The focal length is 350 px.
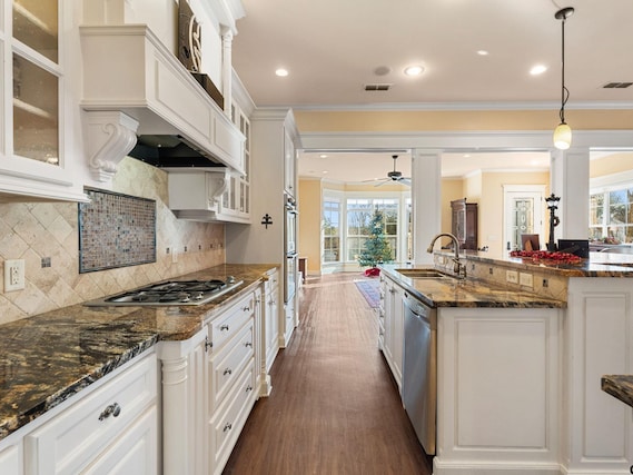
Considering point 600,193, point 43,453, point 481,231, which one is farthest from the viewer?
point 481,231

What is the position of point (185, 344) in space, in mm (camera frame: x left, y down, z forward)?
(458, 374, 1244)

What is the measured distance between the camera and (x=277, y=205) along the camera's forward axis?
375 cm

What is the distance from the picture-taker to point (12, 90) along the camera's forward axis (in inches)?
38.0

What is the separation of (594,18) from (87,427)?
13.1 ft

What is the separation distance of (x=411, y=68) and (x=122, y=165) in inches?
115

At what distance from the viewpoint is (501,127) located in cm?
460

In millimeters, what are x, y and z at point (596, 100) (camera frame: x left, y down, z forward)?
(-3627, -1770, 4385)

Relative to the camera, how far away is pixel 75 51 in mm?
1215

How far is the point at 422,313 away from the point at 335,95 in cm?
325

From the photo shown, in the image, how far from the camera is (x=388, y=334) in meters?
3.12

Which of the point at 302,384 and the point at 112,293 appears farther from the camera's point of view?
the point at 302,384

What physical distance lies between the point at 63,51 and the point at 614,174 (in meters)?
8.57

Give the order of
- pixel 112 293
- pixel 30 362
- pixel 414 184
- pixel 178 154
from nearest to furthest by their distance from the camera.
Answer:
1. pixel 30 362
2. pixel 112 293
3. pixel 178 154
4. pixel 414 184

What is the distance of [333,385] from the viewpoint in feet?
9.41

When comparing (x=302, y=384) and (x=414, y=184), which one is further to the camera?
(x=414, y=184)

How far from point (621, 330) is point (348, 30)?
9.26ft

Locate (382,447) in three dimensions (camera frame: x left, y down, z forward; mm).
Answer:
(-389, 1238, 2046)

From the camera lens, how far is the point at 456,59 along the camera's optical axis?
3.38 m

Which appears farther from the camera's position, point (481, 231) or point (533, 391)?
point (481, 231)

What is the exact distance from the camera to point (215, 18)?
2.37m

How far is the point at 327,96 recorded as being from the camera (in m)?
4.37

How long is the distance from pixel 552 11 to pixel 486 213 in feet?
21.5
